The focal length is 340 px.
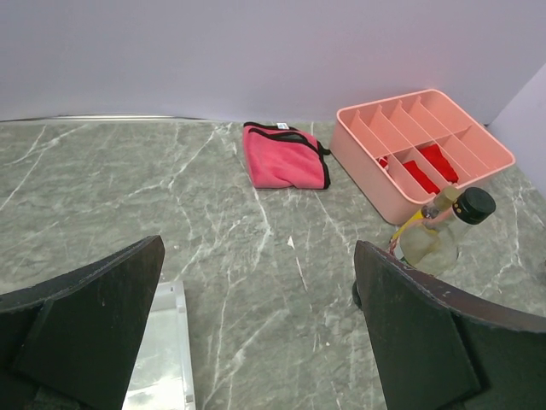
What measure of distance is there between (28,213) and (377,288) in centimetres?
54.0

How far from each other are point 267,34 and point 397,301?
1.851 ft

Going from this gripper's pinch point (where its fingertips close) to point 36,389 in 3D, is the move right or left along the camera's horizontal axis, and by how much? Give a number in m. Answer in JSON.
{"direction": "left", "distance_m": 0.046}

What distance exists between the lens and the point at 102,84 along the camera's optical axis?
57.6 cm

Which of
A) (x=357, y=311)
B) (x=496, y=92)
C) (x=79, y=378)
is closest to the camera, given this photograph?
(x=79, y=378)

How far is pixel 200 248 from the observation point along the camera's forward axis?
50.4cm

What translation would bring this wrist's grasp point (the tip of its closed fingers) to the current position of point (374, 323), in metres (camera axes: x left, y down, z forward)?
(-0.043, 0.024, -0.029)

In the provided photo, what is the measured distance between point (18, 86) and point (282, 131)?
46.0cm

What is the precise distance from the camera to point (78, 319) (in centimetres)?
8.4

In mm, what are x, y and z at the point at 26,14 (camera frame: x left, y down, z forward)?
(346, -271, 467)

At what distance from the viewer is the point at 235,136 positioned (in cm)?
65.7

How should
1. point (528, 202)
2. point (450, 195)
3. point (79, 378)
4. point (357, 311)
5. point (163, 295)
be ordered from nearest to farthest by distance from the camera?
1. point (79, 378)
2. point (163, 295)
3. point (450, 195)
4. point (357, 311)
5. point (528, 202)

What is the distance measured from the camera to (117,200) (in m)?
0.525

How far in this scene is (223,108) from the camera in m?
0.668

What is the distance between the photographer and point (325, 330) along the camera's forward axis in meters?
0.466

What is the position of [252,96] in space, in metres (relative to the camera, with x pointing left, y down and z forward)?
(0.039, -0.219, 0.657)

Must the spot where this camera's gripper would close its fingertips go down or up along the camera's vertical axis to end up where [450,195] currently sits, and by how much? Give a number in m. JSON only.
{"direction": "up", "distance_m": 0.034}

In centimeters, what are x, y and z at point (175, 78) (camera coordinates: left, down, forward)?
(17.3, -23.1, 59.5)

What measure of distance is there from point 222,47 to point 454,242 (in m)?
0.467

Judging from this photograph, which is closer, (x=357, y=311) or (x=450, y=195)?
(x=450, y=195)

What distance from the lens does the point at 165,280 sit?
0.465m

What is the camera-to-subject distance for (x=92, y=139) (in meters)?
0.586

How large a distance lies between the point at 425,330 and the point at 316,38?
60.3 cm

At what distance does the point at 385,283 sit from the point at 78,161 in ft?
1.907

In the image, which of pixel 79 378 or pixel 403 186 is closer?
pixel 79 378

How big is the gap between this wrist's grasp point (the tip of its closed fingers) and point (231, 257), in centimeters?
36.4

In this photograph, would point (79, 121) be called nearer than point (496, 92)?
Yes
